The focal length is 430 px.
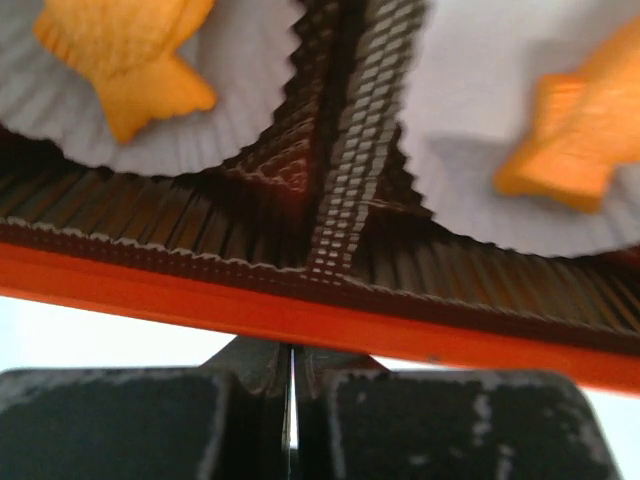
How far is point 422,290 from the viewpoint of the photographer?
0.435 ft

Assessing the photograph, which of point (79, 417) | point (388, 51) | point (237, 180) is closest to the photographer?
point (79, 417)

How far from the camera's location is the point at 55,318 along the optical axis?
16.2cm

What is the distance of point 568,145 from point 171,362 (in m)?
0.16

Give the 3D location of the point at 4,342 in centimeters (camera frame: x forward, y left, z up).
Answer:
(16.8, 12.9, -4.2)

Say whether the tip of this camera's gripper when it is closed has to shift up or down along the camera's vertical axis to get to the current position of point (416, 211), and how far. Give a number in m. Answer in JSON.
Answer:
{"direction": "up", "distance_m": 0.028}

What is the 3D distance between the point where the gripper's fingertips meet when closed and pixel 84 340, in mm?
91

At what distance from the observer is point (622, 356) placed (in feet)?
0.46

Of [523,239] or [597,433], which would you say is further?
[523,239]

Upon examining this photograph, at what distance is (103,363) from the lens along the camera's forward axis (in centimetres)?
17.5

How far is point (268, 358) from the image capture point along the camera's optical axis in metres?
0.08

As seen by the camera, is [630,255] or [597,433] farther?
[630,255]

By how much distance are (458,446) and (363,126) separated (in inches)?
3.67

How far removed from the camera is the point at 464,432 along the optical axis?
31 mm

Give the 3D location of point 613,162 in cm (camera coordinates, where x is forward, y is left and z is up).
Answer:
(13.3, -8.8, 2.3)

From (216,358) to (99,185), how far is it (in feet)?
0.26

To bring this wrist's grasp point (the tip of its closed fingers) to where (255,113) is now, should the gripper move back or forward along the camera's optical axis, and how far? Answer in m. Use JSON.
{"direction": "back", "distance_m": 0.022}

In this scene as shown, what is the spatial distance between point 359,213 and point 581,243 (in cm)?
8.3

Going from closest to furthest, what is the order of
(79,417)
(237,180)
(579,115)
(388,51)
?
(79,417), (388,51), (579,115), (237,180)

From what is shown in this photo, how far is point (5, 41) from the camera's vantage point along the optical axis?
0.11 meters

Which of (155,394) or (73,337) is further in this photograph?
(73,337)

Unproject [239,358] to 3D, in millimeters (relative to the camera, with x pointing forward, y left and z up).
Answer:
(82, 16, -23)

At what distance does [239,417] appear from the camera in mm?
40

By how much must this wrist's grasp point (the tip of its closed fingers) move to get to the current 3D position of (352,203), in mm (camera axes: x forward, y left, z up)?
(-24, -18, 29)

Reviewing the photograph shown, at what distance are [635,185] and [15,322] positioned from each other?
0.23 metres

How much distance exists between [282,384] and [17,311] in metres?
0.14

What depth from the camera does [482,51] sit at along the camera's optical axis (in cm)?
11.8
